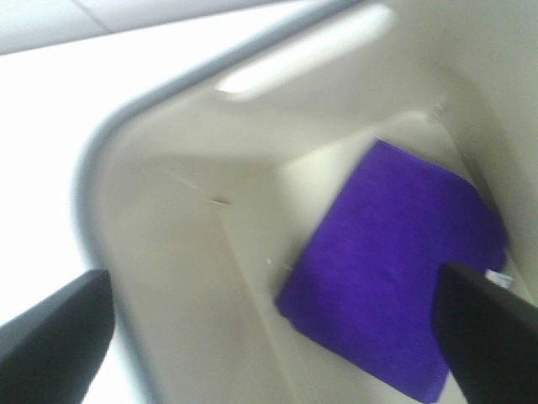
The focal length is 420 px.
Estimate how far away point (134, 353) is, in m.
0.189
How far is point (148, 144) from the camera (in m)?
0.211
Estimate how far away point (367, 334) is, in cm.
33.3
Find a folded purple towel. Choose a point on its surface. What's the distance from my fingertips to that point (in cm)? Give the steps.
Where the fingertips would meet: pixel (269, 297), depth ≈ 12.0 cm
Folded purple towel: pixel (394, 269), depth ≈ 33.2 cm
Forward = object depth − fingertip depth = 33.2 − 12.0 = 21.2 cm
Right of the fingertips ≈ 9.8 cm
Down from the fingertips ≈ 3.3 cm
Straight-line distance = √(forward² + right² + down²) = √(21.2² + 9.8² + 3.3²) = 23.6 cm
